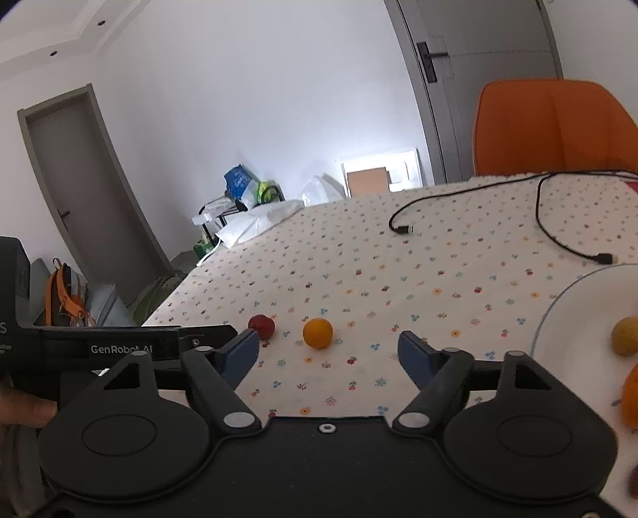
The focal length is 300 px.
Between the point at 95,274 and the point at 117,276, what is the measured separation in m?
0.226

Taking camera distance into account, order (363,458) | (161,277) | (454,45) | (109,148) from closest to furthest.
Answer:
(363,458) < (454,45) < (109,148) < (161,277)

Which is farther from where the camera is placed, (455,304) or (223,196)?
(223,196)

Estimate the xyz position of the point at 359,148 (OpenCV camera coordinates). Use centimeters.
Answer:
(18.2, -67.5, 165.3)

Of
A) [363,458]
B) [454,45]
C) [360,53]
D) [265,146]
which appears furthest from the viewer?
[265,146]

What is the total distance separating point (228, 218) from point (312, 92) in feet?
3.931

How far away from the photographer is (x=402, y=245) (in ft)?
1.112

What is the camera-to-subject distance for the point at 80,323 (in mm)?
1097

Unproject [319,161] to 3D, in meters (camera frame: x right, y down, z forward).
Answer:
(-0.053, -0.633, 1.772)

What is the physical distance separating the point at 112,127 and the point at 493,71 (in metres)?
2.996

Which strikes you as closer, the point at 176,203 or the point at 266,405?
the point at 266,405

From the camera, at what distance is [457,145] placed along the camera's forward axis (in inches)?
56.42

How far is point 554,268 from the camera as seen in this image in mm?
217

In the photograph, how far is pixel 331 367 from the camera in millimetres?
220

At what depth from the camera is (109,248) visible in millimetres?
2100

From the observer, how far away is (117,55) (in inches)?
61.75

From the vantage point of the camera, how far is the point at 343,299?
28.9 centimetres

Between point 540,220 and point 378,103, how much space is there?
144.5cm

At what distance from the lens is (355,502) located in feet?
0.117

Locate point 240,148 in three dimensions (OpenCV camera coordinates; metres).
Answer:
(-0.600, -0.786, 1.870)

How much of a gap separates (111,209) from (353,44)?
2324mm

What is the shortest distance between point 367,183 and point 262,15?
4.135 ft

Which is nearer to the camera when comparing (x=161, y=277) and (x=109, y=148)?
(x=109, y=148)
